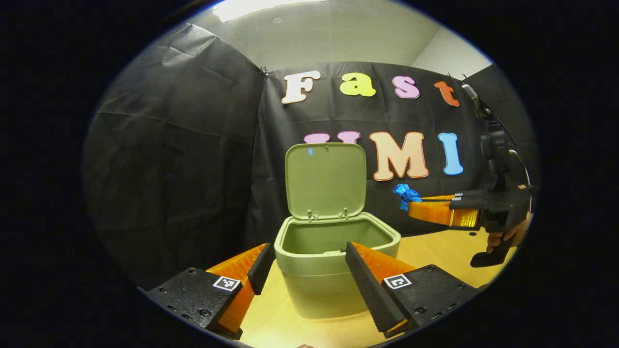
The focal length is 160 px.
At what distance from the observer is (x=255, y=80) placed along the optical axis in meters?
0.807

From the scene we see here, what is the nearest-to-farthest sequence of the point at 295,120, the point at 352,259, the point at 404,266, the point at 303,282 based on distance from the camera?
the point at 404,266 < the point at 352,259 < the point at 303,282 < the point at 295,120

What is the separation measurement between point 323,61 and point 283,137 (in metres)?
0.743

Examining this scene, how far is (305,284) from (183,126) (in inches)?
25.38

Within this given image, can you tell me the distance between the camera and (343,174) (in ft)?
1.141

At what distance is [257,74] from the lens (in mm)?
818

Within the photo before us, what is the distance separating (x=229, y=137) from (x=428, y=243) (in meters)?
1.106

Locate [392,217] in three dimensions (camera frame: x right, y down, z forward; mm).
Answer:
(465, 270, 738)

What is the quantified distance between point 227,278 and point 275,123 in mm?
968

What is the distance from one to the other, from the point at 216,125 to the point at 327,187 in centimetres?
58.3

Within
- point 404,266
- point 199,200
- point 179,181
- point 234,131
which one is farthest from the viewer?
point 234,131

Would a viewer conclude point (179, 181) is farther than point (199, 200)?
No

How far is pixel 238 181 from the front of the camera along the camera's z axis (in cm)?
76.1

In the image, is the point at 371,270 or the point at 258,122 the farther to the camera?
the point at 258,122

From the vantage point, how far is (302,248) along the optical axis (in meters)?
0.369

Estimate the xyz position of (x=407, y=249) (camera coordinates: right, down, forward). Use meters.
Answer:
(0.415, 0.355, 0.478)

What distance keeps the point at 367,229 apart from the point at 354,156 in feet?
0.676

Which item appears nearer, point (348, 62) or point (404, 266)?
point (404, 266)

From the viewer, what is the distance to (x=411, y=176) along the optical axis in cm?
70.6

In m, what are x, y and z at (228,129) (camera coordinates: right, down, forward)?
(-0.401, -0.260, 0.656)

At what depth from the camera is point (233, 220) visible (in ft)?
2.312

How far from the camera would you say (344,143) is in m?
0.332

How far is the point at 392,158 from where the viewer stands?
29.01 inches
